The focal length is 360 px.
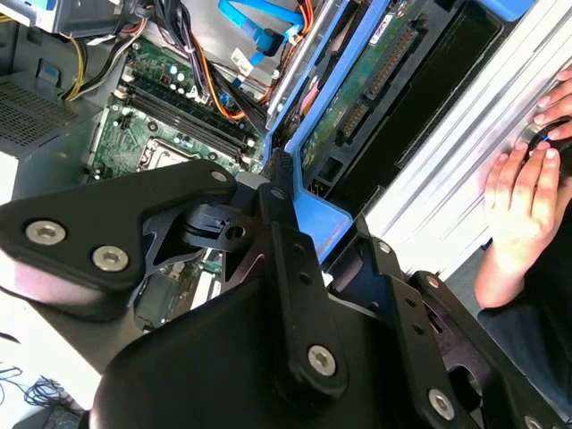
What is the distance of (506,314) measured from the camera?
584 millimetres

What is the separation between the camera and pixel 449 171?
453 mm

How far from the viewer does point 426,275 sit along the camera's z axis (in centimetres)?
12.3

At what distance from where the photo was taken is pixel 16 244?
6.1 centimetres

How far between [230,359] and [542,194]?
0.451 metres

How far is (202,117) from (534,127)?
0.387m

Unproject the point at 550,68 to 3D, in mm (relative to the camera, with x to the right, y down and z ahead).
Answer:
(297, -160, 391)

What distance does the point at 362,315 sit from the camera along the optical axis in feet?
0.304

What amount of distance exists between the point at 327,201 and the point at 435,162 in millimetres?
361

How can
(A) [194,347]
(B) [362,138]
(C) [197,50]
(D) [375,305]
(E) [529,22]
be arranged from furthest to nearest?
(E) [529,22] > (C) [197,50] > (B) [362,138] > (D) [375,305] > (A) [194,347]

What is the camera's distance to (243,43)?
368 millimetres

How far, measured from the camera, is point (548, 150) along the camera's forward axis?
0.387 meters

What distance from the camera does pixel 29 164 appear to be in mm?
294

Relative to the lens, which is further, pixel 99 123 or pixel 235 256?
pixel 99 123

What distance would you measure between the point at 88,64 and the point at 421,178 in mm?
411

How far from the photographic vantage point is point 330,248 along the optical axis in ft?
0.456

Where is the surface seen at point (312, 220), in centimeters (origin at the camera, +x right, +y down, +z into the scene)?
(1.1, 0.3, 13.7)

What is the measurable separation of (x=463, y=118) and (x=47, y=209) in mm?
448

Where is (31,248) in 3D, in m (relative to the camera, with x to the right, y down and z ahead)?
(-0.045, 0.006, 0.062)

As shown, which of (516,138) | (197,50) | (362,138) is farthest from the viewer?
(516,138)

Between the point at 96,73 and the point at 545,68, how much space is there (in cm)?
49.5

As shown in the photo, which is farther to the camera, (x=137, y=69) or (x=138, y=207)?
(x=137, y=69)

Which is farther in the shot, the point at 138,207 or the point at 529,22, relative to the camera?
the point at 529,22
